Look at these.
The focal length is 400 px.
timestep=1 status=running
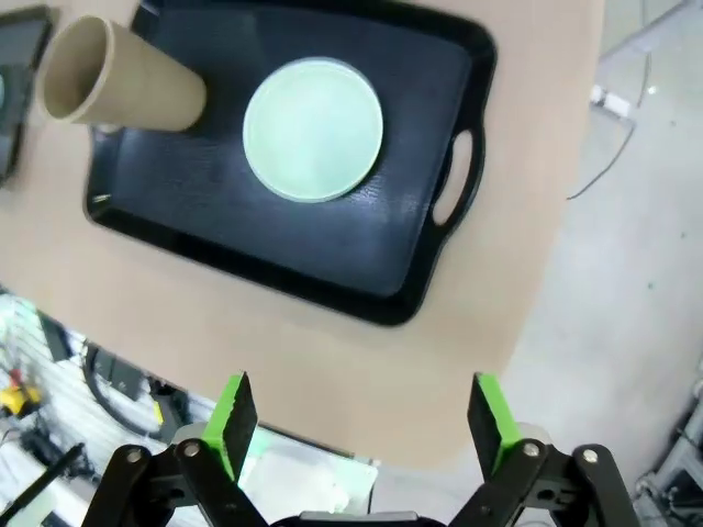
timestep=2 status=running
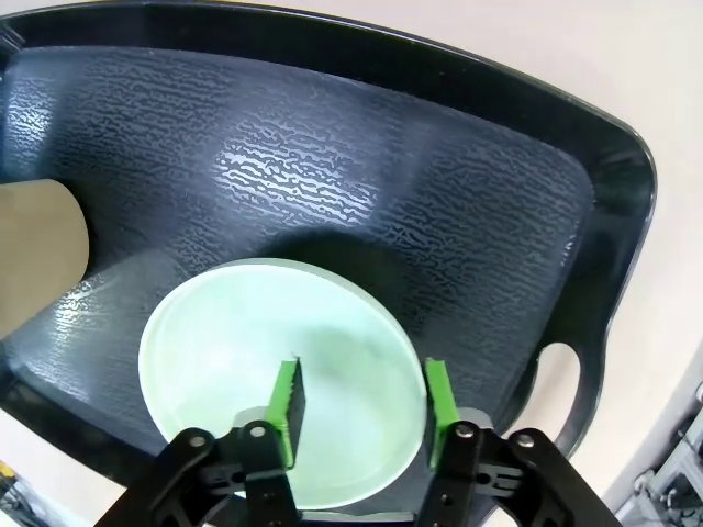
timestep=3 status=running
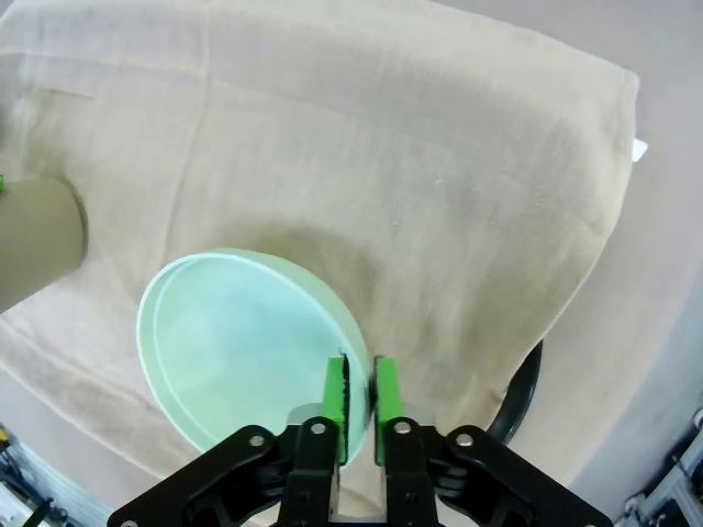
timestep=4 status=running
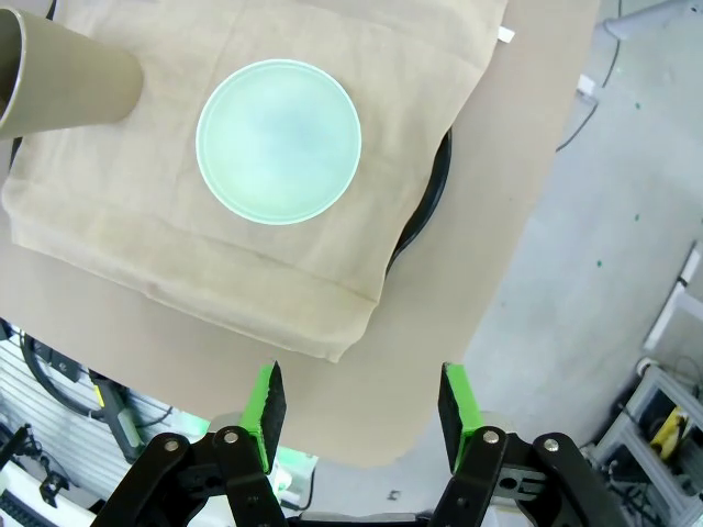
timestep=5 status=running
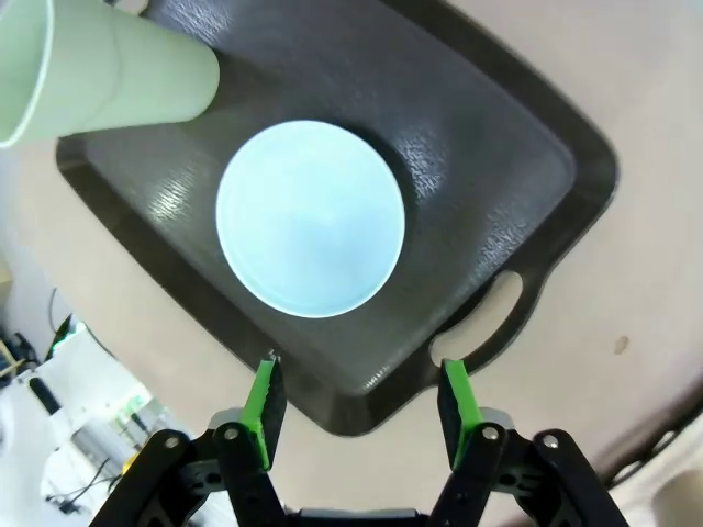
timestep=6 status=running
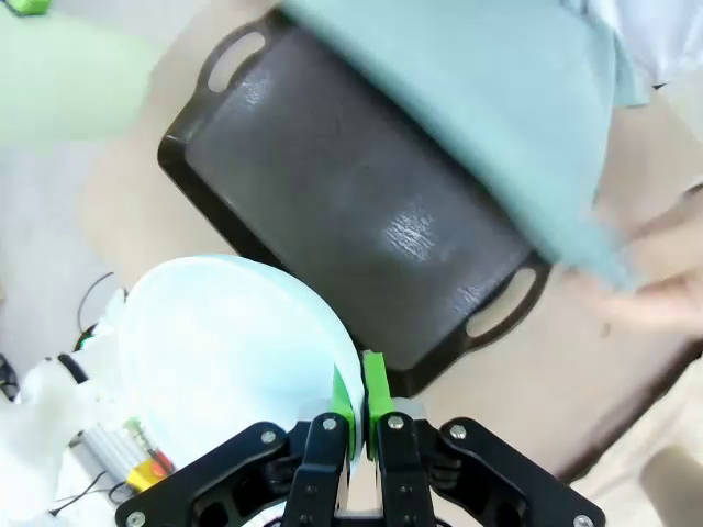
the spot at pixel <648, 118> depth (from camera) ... 12.5 inches.
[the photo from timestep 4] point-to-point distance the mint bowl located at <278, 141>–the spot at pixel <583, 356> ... 62.3 inches.
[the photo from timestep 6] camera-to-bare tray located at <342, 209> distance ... 15.3 inches.
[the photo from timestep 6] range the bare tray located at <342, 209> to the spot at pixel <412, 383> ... 7.3 inches.
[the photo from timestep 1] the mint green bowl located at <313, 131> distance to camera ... 12.0 inches.
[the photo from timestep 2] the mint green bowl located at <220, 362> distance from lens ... 6.6 inches.
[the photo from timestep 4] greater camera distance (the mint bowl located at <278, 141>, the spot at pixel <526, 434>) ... The spot at pixel <526, 434>.
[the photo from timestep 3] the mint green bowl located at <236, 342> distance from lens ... 7.0 inches.
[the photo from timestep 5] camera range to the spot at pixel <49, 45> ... 4.5 inches.
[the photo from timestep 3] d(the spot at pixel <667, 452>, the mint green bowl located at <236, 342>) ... 74.2 inches.
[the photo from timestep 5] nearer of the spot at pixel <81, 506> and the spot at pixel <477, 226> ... The spot at pixel <477, 226>.
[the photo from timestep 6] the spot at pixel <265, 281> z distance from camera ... 5.1 inches.
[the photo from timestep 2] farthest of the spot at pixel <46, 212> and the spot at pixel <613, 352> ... The spot at pixel <613, 352>.
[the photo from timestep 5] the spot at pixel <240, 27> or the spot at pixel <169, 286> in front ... The spot at pixel <240, 27>.
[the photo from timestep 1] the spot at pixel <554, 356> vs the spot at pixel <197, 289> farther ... The spot at pixel <554, 356>.
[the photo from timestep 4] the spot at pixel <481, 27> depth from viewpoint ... 10.4 inches.
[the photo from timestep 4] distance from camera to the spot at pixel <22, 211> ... 11.8 inches.
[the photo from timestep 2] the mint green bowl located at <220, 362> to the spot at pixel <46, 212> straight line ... 4.6 inches.
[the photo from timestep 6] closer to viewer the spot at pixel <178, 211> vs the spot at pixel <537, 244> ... The spot at pixel <537, 244>.
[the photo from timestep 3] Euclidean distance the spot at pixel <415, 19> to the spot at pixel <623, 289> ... 6.8 inches.
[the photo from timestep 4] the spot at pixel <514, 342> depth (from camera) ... 55.2 inches.
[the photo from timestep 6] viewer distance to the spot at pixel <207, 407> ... 6.6 inches.
